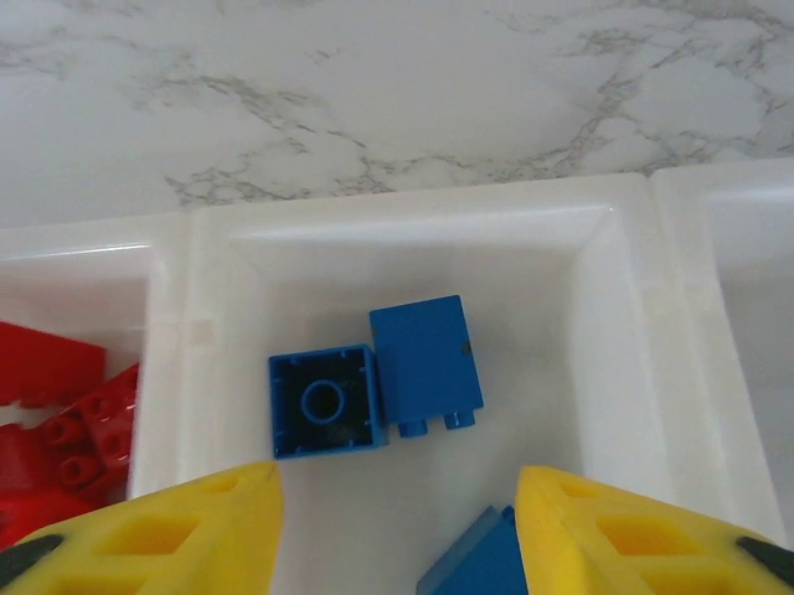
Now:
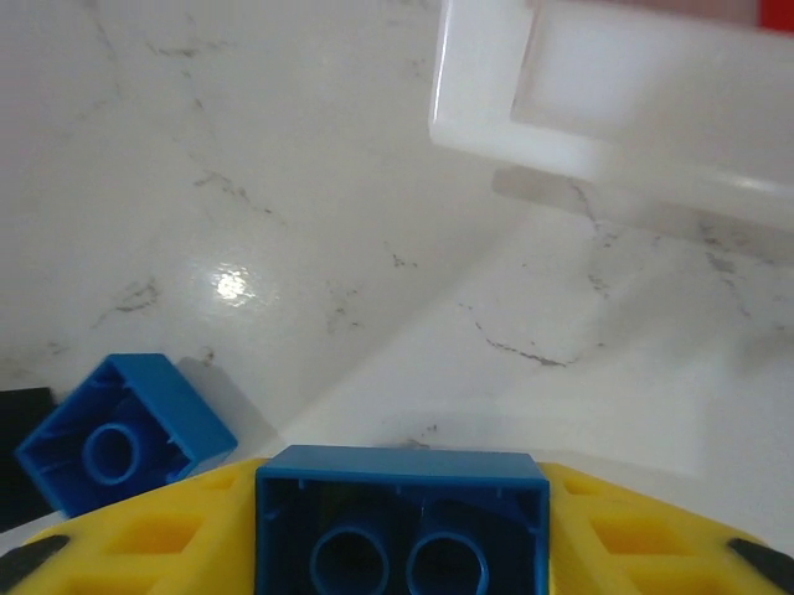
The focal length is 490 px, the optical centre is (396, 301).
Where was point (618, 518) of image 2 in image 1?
on the gripper
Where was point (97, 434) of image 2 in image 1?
moved
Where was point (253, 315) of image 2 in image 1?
out of view
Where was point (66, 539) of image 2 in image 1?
on the gripper
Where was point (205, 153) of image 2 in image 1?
out of view
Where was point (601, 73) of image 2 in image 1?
out of view
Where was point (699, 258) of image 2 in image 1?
out of view
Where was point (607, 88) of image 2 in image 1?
out of view
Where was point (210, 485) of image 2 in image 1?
on the gripper
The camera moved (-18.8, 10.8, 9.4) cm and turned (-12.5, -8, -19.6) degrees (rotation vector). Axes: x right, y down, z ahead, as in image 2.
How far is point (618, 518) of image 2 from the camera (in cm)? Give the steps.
Same point in image 1: it moves with the camera, so can't triangulate
Depth by eye ~ 7.0 cm
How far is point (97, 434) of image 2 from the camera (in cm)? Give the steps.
Same point in image 1: it moved, so can't triangulate
Depth by eye ~ 10.6 cm
